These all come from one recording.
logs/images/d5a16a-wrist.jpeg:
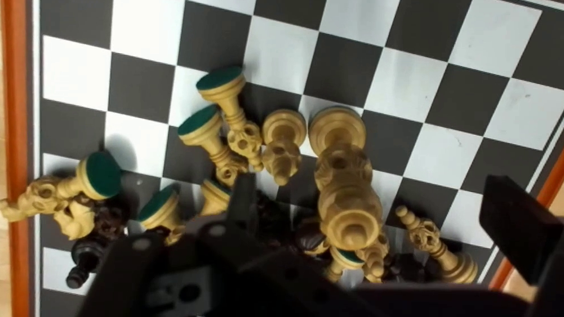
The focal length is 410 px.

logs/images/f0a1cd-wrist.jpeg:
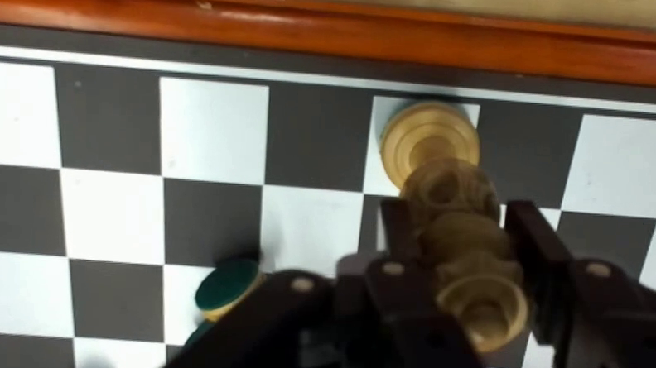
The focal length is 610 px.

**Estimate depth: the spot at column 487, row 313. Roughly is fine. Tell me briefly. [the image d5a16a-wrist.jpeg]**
The depth of the spot at column 487, row 313 is 87mm.

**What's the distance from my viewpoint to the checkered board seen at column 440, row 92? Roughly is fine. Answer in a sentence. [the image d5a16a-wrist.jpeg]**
Along the camera's viewing axis, the checkered board seen at column 440, row 92 is 250mm out.

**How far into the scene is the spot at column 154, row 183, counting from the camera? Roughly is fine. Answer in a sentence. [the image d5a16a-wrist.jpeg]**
The camera depth at the spot at column 154, row 183 is 291mm.

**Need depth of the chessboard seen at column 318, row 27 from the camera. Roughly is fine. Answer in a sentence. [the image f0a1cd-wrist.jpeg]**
Seen from the camera, the chessboard seen at column 318, row 27 lies at a depth of 221mm.

